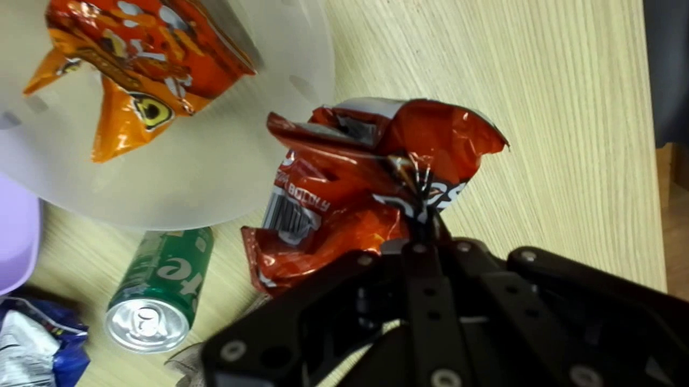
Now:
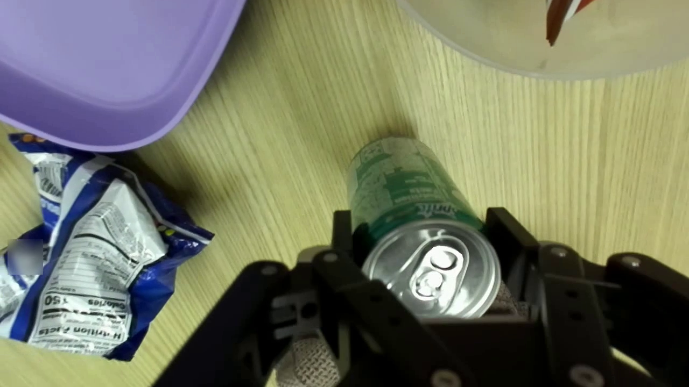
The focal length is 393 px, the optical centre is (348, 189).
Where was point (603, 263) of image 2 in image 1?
hidden
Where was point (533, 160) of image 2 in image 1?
hidden
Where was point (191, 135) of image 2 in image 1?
[59, 261]
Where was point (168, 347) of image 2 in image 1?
out of view
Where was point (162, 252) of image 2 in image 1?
[57, 347]
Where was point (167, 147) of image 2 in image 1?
[46, 272]
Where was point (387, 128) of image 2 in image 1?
hidden
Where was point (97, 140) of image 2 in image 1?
out of view
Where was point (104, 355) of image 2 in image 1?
out of view
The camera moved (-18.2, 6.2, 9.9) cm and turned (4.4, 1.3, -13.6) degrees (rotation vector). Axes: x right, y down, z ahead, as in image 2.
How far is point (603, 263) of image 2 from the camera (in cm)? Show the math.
Same point in image 1: hidden, so can't triangulate
Depth ≈ 31.3 cm
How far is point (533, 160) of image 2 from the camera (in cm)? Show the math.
Same point in image 1: hidden, so can't triangulate
Depth ≈ 26.6 cm
